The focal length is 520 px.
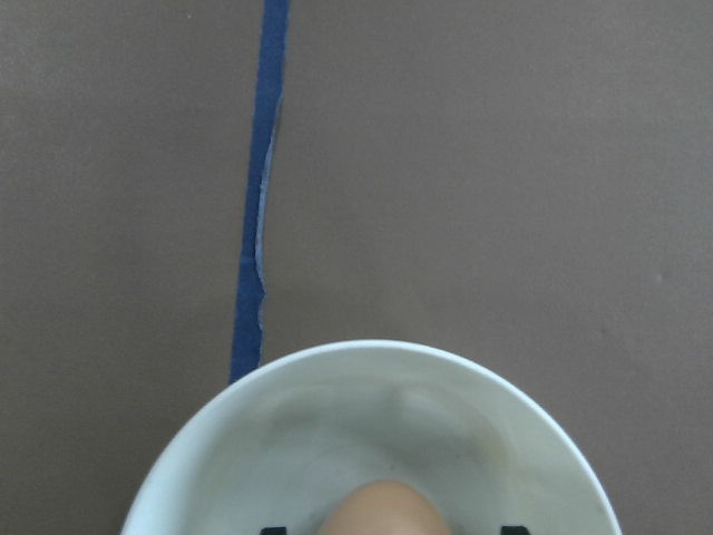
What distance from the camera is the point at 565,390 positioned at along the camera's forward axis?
17.5 cm

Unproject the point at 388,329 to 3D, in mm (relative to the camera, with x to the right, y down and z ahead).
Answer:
(11, 20, 177)

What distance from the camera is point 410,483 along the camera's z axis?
16.7cm

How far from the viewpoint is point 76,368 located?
17.3 centimetres

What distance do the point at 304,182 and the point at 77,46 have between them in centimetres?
10.1

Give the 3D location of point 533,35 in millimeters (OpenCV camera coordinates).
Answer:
(67, -89, 197)

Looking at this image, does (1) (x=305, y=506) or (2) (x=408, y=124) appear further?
(2) (x=408, y=124)

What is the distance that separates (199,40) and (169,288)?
0.094m

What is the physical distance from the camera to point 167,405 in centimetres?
17.1

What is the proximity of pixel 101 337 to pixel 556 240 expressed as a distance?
160 millimetres

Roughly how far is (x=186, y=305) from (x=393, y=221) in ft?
0.254

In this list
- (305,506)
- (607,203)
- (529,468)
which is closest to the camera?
(529,468)

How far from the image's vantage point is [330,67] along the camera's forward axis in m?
0.193

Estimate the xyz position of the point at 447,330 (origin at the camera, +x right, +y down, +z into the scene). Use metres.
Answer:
(0.031, 0.020, 0.177)

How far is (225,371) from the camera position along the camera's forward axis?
17.4cm

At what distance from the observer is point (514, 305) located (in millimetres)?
179

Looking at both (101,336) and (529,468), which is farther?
(101,336)

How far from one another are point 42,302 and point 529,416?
0.160 m

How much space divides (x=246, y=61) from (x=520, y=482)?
0.556 ft

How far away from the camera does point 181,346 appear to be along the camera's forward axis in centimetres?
17.5

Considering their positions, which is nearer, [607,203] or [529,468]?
[529,468]

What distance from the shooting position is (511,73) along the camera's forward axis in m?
0.194

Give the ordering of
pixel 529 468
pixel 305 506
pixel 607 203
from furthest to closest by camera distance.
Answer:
pixel 607 203, pixel 305 506, pixel 529 468
